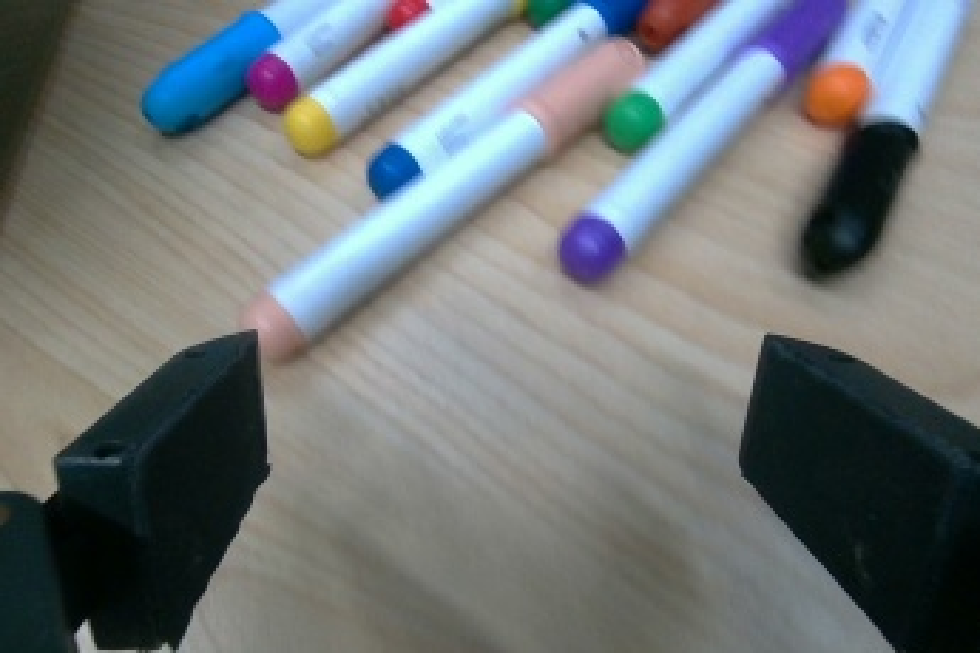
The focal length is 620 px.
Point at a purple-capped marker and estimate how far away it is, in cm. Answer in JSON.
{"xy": [609, 231], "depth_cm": 13.8}
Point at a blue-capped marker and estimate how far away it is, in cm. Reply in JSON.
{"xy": [197, 83], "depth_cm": 17.5}
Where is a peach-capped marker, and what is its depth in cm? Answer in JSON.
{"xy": [373, 248], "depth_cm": 13.9}
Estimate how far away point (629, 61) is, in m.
0.172
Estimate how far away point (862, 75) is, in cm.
16.4
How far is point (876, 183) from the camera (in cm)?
14.1
